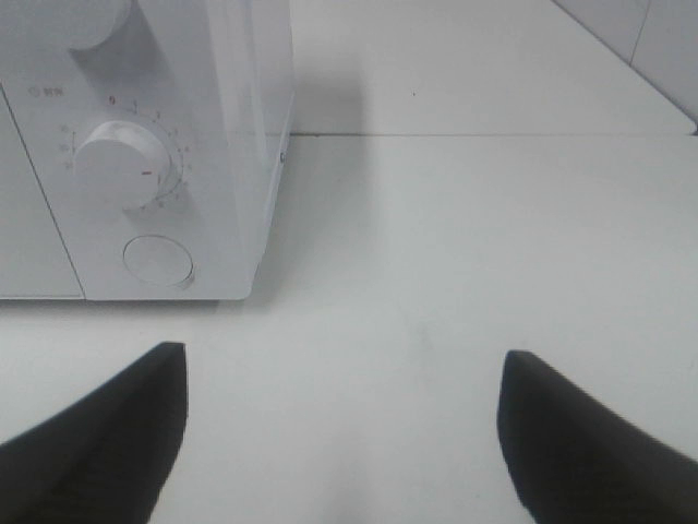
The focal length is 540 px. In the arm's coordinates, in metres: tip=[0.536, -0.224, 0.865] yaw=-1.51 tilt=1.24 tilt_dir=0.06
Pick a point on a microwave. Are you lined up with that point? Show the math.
Microwave: at (146, 109)
Where the gripper would land, going straight down: below the picture
Gap right in the picture ≈ -0.085 m
Gap up in the picture ≈ 0.149 m
Picture right, in the arm's axes = (cos(yaw), sin(yaw)) = (cos(-1.51), sin(-1.51)) = (0.061, -0.998)
Picture up, in the arm's axes = (-sin(yaw), cos(yaw)) = (0.998, 0.061)
Move = gap right · picture right + gap up · picture up = -0.085 · (0.061, -0.998) + 0.149 · (0.998, 0.061) = (0.144, 0.094) m
Target = tip + move = (0.536, -0.224) + (0.144, 0.094) = (0.680, -0.130) m
Distance to move = √(0.144² + 0.094²) = 0.172 m
Lined up (within 0.02 m)? 0.172 ≥ 0.02, so no
